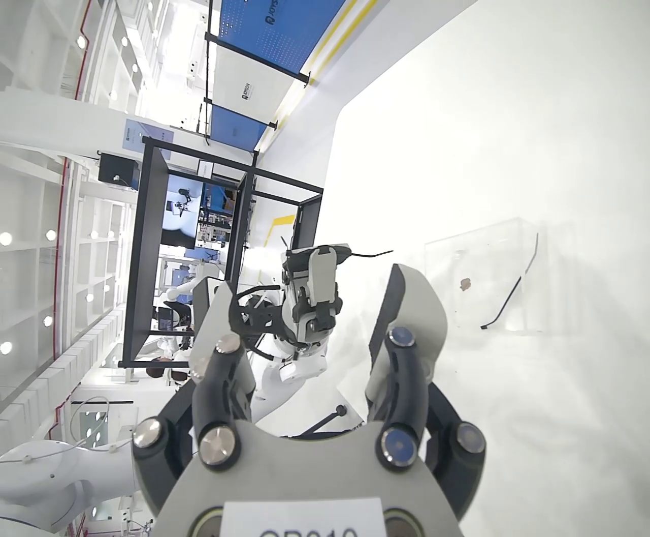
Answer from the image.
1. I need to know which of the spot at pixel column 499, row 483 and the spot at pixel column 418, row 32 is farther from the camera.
The spot at pixel column 418, row 32.
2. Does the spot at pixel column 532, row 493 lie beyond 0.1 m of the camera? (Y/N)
Y.
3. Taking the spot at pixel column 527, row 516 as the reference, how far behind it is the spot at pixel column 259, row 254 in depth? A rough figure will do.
2.92 m.
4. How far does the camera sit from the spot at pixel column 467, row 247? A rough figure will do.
0.27 m.
